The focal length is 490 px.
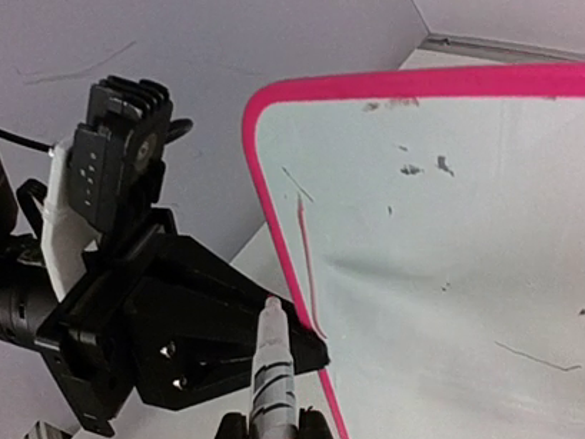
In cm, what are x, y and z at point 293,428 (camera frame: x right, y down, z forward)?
(0.1, 4.2, 9.3)

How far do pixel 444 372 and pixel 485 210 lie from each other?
0.064 m

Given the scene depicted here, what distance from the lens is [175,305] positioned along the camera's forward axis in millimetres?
190

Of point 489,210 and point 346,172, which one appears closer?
point 489,210

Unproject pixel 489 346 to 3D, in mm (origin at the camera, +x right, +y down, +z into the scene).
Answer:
(54, 35, 125)

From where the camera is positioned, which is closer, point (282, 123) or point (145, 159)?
point (282, 123)

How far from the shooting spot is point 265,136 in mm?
154

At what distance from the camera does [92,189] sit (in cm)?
16.4

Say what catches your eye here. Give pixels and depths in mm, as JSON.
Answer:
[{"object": "whiteboard", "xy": [515, 266], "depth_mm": 106}, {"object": "white marker", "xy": [271, 388], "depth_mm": 105}]

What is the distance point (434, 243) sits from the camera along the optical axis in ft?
0.403

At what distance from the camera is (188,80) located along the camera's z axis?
50.0cm

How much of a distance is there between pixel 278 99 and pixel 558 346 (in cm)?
10.2

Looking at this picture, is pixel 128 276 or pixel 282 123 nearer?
pixel 282 123

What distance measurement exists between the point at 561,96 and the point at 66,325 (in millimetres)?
177

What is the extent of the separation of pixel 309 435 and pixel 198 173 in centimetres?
47.9

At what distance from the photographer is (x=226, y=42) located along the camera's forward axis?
0.505 meters

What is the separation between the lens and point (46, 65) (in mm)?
417

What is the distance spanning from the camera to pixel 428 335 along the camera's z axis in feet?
0.468
